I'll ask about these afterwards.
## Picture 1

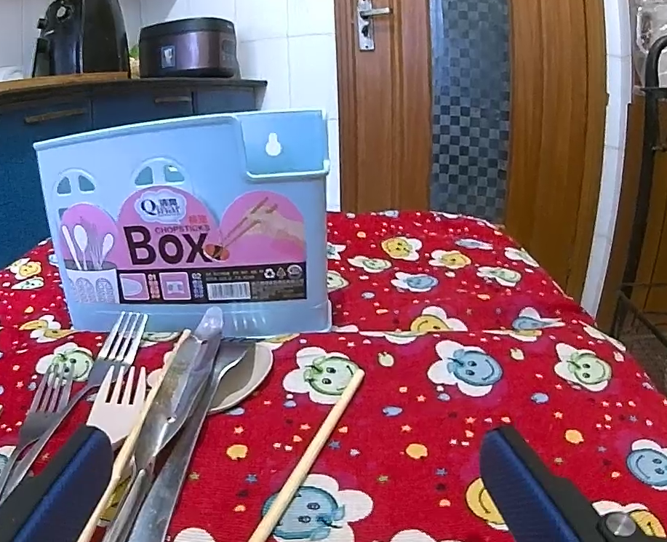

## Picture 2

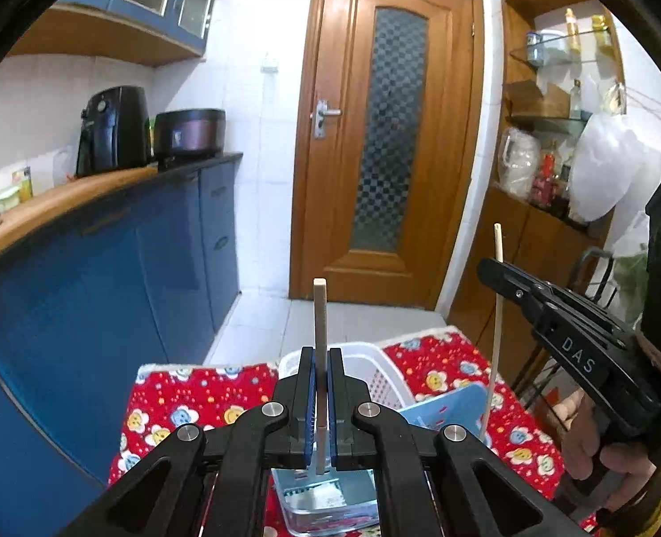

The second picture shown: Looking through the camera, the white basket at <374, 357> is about 331 millimeters away.
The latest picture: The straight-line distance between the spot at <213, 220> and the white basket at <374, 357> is 957 millimeters.
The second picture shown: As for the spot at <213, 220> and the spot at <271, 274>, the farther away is the spot at <271, 274>.
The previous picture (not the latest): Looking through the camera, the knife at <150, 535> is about 128 millimeters away.
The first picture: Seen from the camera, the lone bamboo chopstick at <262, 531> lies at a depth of 133 millimeters.
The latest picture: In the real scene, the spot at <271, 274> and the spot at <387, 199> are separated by 748 millimeters, point to point.
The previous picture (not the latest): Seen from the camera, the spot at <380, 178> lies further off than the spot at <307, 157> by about 1154 millimeters.
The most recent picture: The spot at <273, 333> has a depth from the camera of 1296 millimeters.
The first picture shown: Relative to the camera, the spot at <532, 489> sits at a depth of 79 millimeters.
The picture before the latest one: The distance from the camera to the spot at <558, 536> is 66 millimeters.
